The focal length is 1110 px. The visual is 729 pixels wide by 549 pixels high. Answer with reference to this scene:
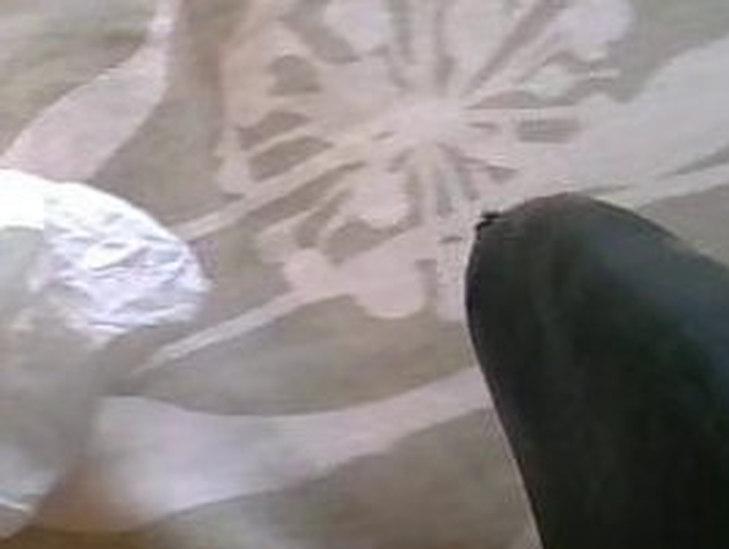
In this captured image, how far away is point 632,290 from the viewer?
0.254 ft

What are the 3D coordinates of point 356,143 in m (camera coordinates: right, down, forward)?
(-0.001, -0.015, 0.135)

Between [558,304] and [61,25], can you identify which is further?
[61,25]

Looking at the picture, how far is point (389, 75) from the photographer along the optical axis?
13.6 centimetres

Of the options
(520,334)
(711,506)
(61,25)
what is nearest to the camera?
(711,506)

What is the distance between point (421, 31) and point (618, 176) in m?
0.029

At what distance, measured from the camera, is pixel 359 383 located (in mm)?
136

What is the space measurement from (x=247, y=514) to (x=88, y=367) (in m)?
0.028

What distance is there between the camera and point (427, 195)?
136 mm

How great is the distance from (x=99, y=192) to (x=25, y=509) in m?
0.037

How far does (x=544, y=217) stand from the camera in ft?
0.315

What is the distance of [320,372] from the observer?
135 mm

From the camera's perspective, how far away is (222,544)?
5.23 inches

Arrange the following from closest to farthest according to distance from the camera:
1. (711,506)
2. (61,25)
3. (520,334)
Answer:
(711,506) → (520,334) → (61,25)

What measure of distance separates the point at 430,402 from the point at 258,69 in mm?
46

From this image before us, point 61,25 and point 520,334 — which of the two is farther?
point 61,25

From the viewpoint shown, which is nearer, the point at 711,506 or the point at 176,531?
the point at 711,506

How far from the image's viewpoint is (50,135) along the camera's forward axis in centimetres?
12.6

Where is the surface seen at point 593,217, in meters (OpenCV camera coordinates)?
(0.017, -0.004, 0.091)

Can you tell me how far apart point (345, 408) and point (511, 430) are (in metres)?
0.039

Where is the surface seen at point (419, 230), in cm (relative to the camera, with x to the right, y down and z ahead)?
(0.6, -0.5, 13.6)

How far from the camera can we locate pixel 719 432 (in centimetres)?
6.6

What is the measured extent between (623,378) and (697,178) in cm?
7.0
